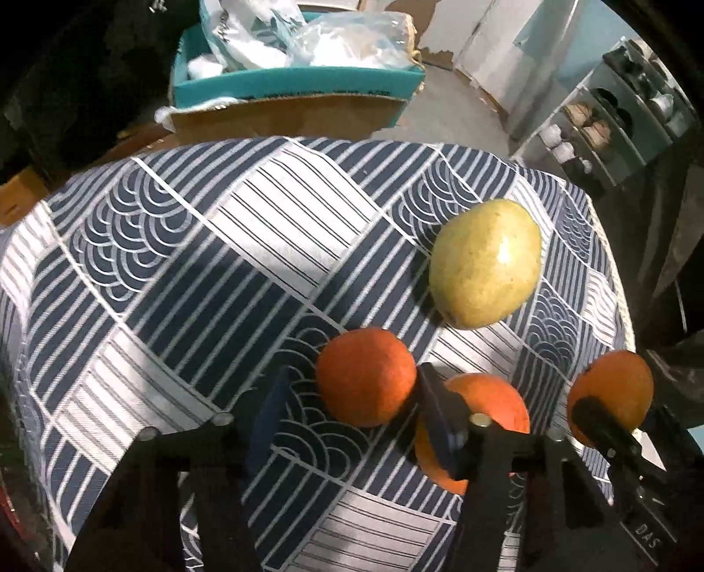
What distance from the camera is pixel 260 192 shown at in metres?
0.135

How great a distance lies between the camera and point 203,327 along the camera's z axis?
120 mm

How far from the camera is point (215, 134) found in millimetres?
275

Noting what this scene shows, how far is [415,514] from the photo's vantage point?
12.1 cm

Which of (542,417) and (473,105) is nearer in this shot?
(542,417)

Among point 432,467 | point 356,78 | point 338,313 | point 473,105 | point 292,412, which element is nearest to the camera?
point 432,467

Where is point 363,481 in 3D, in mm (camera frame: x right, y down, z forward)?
(7, 100, 122)

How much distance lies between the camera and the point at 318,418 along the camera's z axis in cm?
12.8

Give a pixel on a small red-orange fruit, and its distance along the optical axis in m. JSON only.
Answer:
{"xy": [366, 382], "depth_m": 0.101}

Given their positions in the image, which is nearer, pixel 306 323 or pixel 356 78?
pixel 306 323

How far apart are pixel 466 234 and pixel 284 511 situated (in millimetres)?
171

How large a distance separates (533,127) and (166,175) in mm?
1443

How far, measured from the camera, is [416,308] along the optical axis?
6.32 inches

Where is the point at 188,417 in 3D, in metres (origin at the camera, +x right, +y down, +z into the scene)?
(-0.079, 0.059, 0.105)

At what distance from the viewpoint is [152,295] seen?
112mm

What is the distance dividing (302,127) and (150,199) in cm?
28.6

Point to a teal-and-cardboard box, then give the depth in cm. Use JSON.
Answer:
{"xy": [291, 97], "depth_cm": 26.2}

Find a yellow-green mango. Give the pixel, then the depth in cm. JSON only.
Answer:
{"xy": [484, 282], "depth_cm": 11.7}

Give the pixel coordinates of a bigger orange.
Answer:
(493,414)

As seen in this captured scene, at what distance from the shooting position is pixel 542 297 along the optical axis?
7.79 inches

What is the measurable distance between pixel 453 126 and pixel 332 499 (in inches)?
47.20
